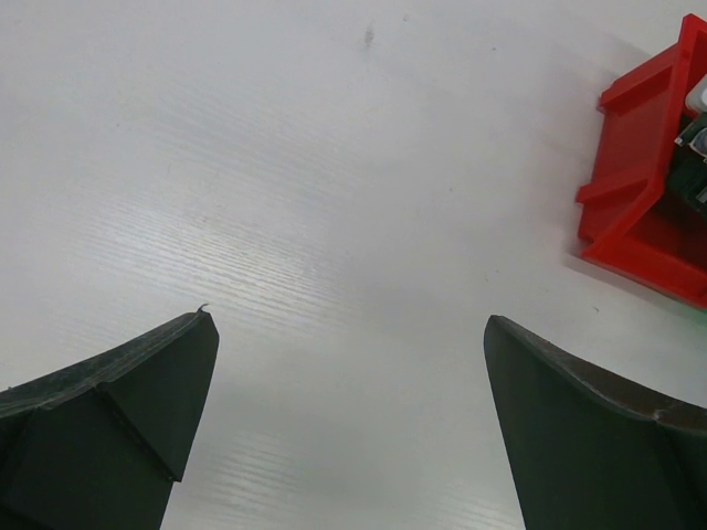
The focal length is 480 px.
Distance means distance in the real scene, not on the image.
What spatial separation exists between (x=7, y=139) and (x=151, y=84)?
0.286 feet

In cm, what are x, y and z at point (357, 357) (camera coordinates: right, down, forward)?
(0.3, 6.1, 31.4)

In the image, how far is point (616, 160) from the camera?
352 millimetres

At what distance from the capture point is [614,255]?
0.338 metres

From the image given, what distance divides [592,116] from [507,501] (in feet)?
1.010

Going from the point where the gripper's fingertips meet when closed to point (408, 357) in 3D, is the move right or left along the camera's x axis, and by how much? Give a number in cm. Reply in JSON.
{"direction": "right", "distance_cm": 3.9}

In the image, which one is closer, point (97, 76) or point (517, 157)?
point (97, 76)

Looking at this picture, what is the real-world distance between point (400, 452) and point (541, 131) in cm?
26.4

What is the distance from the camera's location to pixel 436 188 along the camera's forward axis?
345 millimetres

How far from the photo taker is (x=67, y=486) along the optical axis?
3.07 inches

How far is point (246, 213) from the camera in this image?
0.308 metres

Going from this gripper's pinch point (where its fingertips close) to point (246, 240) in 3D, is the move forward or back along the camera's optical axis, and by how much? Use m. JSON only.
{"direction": "forward", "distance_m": 0.156}

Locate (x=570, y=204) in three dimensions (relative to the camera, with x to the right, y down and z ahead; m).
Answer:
(0.171, -0.047, 0.373)

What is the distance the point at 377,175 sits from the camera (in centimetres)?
33.4

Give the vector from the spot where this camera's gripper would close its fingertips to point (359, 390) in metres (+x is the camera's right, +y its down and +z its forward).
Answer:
(0.006, 0.064, 0.163)

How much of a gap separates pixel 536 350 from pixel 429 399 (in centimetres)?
22.9

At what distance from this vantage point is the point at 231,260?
0.989ft

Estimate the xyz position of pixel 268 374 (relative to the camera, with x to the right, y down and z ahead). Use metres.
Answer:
(-0.052, 0.069, 0.299)

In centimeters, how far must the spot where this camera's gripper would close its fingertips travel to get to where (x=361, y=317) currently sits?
17.0

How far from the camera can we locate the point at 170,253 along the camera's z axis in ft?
0.961

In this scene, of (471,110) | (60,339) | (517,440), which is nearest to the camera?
(517,440)

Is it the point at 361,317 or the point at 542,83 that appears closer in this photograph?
the point at 361,317

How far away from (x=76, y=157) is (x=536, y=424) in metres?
0.291

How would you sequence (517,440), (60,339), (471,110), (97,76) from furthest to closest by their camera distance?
(471,110) → (97,76) → (60,339) → (517,440)

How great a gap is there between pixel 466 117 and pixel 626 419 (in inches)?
12.70

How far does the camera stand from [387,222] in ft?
1.087
